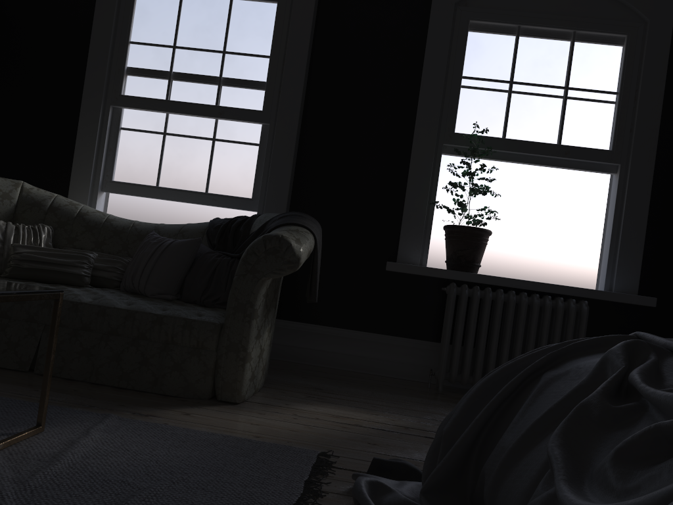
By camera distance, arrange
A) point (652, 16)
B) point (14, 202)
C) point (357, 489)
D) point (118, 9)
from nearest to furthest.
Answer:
1. point (357, 489)
2. point (14, 202)
3. point (652, 16)
4. point (118, 9)

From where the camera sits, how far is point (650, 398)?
122cm

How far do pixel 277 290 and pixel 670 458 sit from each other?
269 cm

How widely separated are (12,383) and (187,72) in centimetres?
294

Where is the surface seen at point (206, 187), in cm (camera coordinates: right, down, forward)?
(-109, -64, 486)

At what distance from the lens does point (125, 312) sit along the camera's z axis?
10.6 ft

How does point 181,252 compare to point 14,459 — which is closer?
point 14,459

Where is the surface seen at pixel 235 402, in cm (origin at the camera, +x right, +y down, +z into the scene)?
(-54, 74, 313)

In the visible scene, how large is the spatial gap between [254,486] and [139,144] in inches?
145

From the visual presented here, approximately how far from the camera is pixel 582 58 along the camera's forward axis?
4563 millimetres

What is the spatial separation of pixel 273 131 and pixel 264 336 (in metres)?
2.02

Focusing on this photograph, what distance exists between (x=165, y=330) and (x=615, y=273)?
131 inches

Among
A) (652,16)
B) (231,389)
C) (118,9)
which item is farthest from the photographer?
(118,9)

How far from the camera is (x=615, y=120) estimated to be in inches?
178

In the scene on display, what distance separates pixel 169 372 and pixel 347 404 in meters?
1.06

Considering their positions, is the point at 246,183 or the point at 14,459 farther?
the point at 246,183

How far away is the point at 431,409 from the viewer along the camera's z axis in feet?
12.1

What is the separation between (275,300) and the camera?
3.56 meters

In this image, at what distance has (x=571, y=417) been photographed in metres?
1.37

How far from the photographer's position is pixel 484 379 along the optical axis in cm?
213

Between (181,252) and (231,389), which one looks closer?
(231,389)

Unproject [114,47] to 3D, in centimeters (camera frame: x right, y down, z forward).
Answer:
(-186, -181, 488)

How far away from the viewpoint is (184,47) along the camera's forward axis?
4848 millimetres
